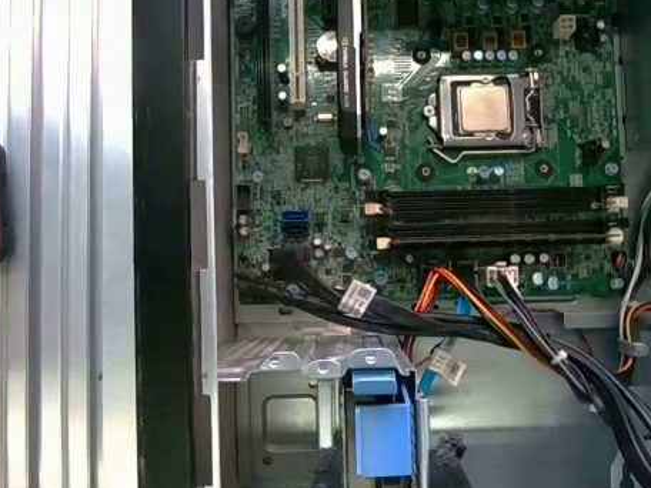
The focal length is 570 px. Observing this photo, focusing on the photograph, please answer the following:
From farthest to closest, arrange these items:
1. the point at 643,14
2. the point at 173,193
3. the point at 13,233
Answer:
the point at 13,233
the point at 643,14
the point at 173,193

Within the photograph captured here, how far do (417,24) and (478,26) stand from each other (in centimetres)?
4.0

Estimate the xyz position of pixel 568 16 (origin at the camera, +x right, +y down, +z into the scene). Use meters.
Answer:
(0.153, -0.143, 0.346)

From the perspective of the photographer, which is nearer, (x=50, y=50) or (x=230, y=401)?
(x=230, y=401)

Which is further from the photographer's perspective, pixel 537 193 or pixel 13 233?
pixel 13 233

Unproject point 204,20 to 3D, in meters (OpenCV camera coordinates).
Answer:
(-0.044, -0.082, 0.209)

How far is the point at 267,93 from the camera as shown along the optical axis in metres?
0.357

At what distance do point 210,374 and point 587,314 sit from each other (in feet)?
0.839

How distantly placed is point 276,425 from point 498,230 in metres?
0.189

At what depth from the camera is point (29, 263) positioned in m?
0.380

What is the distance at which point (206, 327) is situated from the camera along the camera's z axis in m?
0.204

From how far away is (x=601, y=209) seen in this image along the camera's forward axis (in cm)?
34.1

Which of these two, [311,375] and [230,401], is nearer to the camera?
[311,375]

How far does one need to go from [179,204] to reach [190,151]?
20 millimetres

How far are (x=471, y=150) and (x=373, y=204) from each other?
75mm

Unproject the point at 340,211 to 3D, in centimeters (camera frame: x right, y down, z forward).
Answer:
(1.0, -2.0, 35.5)

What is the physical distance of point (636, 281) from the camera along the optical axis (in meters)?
0.338

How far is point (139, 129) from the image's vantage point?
20.2 cm

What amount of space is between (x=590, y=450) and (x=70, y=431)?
34.1 cm

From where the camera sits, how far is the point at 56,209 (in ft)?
1.253

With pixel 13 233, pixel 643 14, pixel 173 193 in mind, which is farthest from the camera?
pixel 13 233

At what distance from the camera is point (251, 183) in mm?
359

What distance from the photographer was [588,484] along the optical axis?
358mm
